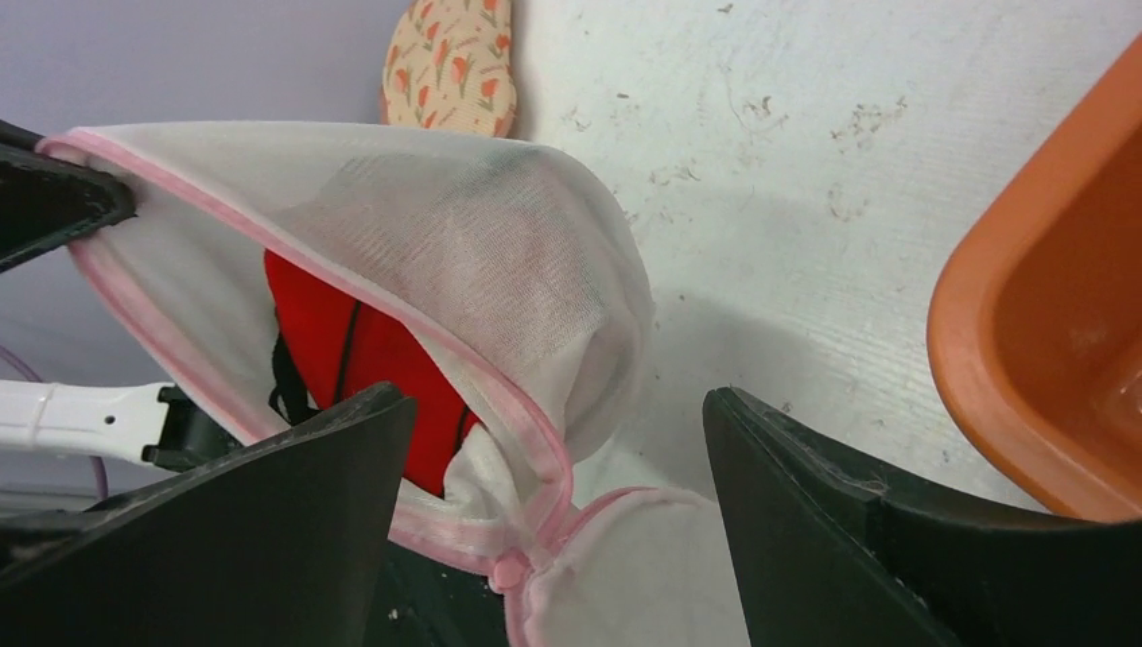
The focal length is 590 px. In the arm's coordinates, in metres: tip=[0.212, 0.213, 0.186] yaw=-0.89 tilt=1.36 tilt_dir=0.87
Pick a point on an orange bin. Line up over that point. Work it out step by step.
Orange bin: pixel (1036, 302)
Spot straight below the gripper: (815, 478)
Offset right in the image ≈ 0.100 m
Offset up in the image ≈ 0.030 m
Image right, in the arm's axes = (cos(yaw), sin(yaw)) = (cos(-0.89), sin(-0.89)) = (0.629, -0.777)
Image up, in the arm's axes = (-sin(yaw), cos(yaw)) = (0.777, 0.629)
Move = offset right × image right + offset up × image up = 0.100 × (0.629, -0.777) + 0.030 × (0.777, 0.629) = (0.086, -0.059) m
Goal = tip + move = (0.212, 0.213) + (0.086, -0.059) = (0.298, 0.154) m
Distance to move = √(0.086² + (-0.059)²) = 0.104 m
Already lined up (within 0.02 m)? 0.104 ≥ 0.02, so no
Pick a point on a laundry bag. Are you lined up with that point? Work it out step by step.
Laundry bag: pixel (462, 228)
Spot straight below the gripper: (815, 478)
Offset right in the image ≈ -0.048 m
Offset up in the image ≈ 0.072 m
Image right, in the arm's axes = (cos(yaw), sin(yaw)) = (cos(-0.89), sin(-0.89)) = (0.629, -0.777)
Image up, in the arm's axes = (-sin(yaw), cos(yaw)) = (0.777, 0.629)
Move = offset right × image right + offset up × image up = -0.048 × (0.629, -0.777) + 0.072 × (0.777, 0.629) = (0.026, 0.083) m
Goal = tip + move = (0.212, 0.213) + (0.026, 0.083) = (0.238, 0.296) m
Distance to move = √(0.026² + 0.083²) = 0.087 m
Lined up (within 0.02 m)? 0.087 ≥ 0.02, so no
